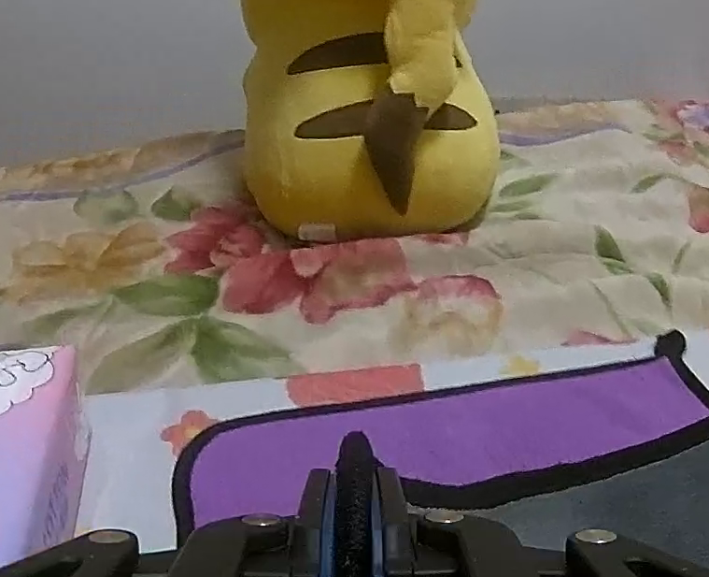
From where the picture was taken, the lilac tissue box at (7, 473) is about 9.3 inches away.
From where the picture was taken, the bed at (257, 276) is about 20.9 inches away.
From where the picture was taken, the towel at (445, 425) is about 13.5 inches away.
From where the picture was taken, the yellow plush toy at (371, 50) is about 21.4 inches away.
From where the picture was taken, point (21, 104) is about 55.8 inches away.
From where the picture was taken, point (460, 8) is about 20.5 inches away.
